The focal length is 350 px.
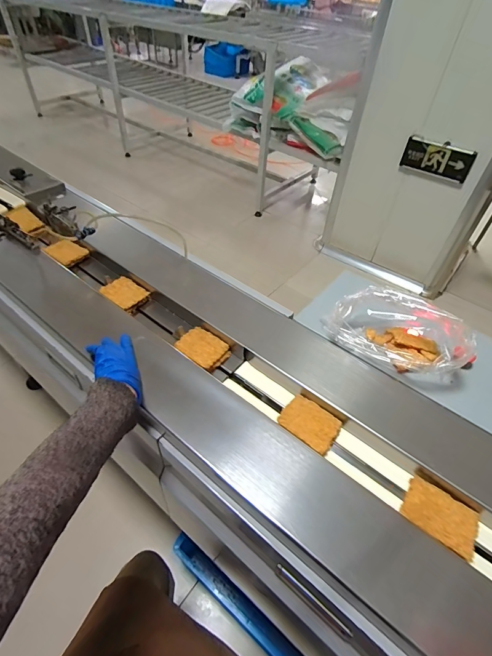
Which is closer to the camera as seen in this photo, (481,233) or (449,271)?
(449,271)

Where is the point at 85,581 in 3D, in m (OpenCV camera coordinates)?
(-0.483, 0.760, 1.051)

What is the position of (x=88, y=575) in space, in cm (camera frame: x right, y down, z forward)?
(-47.7, 75.0, 106.2)

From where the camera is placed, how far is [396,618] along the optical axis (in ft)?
2.78

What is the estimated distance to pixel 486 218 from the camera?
224.3 centimetres

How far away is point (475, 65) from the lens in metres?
1.43

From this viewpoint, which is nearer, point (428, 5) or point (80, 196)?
point (80, 196)

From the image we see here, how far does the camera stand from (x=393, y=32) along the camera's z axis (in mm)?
1497

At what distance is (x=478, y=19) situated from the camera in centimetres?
133.6

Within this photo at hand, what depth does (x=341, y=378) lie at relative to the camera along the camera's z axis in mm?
1476

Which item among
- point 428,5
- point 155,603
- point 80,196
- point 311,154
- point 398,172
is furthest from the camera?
point 311,154

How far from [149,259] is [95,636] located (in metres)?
0.70

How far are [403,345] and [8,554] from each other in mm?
676

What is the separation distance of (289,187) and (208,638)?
8.792ft

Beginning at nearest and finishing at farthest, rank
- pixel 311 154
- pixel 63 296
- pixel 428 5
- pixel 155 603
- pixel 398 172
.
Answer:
1. pixel 155 603
2. pixel 63 296
3. pixel 428 5
4. pixel 398 172
5. pixel 311 154

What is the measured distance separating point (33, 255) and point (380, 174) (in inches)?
67.91

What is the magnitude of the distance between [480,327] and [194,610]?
189.8cm

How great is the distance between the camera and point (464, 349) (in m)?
0.60

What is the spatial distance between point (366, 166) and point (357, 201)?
0.644 feet

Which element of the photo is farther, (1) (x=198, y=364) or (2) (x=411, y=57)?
(2) (x=411, y=57)

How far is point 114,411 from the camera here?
43.9 centimetres

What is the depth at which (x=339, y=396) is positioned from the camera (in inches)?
58.49

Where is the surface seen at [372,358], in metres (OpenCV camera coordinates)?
(0.253, 0.061, 0.700)
